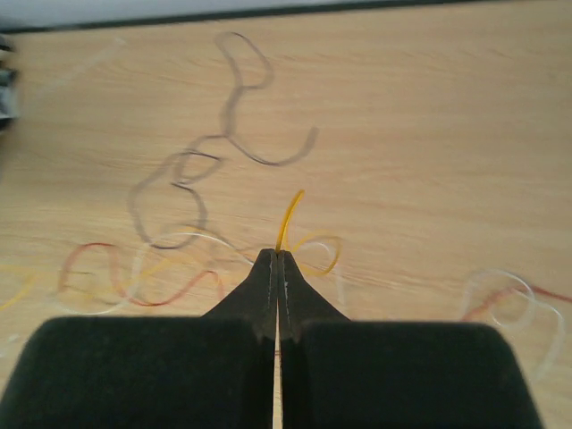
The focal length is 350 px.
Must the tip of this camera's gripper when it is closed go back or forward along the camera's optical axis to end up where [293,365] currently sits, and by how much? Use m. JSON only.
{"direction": "back", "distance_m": 0.102}

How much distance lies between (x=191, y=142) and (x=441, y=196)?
0.328 metres

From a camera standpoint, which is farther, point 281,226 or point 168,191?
point 168,191

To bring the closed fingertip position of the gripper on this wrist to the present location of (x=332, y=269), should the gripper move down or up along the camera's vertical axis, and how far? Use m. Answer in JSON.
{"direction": "down", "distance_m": 0.041}

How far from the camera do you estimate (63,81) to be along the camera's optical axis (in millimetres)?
567

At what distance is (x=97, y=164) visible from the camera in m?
0.506

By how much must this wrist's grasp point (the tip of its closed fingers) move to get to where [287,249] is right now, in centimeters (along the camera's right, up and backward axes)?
(0.5, -2.1, -26.4)

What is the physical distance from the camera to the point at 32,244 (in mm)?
490

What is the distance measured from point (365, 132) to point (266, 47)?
7.86 inches

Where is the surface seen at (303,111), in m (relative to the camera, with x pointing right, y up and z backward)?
(0.020, 0.138, -0.461)

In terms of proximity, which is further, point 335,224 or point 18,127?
point 18,127

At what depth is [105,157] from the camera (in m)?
0.506

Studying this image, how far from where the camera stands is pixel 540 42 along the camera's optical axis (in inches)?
16.52

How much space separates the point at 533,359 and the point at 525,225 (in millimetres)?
133

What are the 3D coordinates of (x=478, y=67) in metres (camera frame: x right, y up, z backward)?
(0.234, 0.184, -0.427)

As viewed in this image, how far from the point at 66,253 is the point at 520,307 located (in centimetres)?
55.1

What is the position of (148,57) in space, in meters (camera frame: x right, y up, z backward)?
(-0.218, 0.248, -0.543)

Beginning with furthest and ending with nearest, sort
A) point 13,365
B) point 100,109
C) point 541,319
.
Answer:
point 100,109
point 13,365
point 541,319

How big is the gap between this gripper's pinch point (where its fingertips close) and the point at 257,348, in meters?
0.106

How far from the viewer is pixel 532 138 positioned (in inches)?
15.36

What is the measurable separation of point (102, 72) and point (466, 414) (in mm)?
659

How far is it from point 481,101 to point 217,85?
0.346 meters

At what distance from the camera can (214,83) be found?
503 mm

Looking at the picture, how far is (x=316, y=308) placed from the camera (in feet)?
0.278

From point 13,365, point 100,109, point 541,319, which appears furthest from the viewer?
point 100,109

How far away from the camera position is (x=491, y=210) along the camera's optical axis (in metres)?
0.379

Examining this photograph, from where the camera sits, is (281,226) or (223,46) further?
(223,46)
